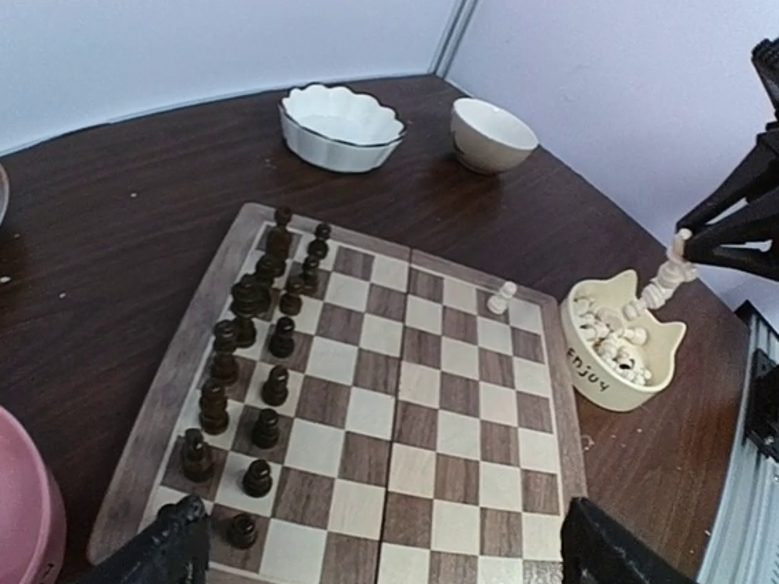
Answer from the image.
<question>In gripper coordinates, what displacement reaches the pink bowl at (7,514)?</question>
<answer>Left by 20.1 cm; down by 9.2 cm; forward by 4.0 cm.</answer>
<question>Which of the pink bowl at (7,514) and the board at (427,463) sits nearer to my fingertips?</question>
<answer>The board.</answer>
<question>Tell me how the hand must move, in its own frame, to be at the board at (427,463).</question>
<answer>Right by 2.3 cm; down by 11.4 cm; forward by 13.1 cm.</answer>
